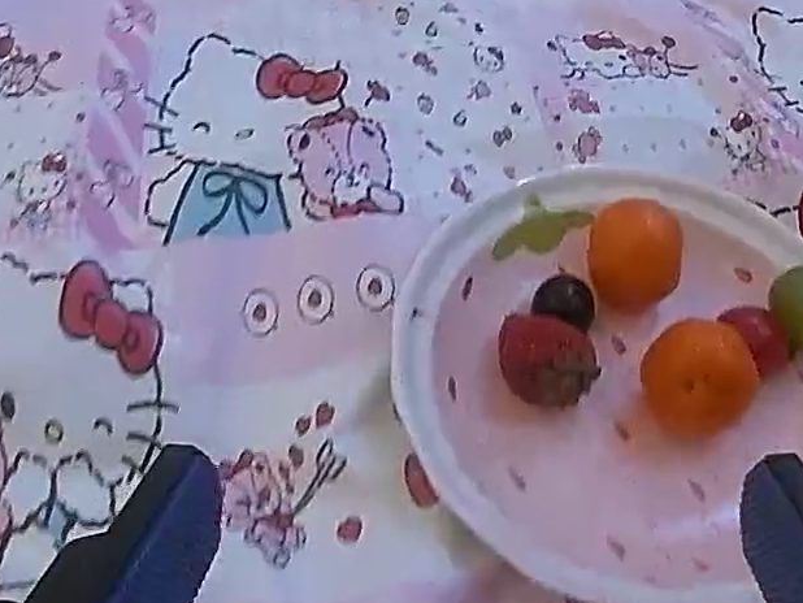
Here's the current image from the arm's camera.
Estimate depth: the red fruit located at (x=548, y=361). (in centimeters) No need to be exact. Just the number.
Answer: 28
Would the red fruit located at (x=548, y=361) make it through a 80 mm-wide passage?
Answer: yep
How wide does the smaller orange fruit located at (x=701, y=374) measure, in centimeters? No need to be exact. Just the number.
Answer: 4
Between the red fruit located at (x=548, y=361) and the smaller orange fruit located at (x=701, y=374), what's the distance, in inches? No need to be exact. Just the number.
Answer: 2
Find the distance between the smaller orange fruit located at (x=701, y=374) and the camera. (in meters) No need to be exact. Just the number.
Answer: 0.27
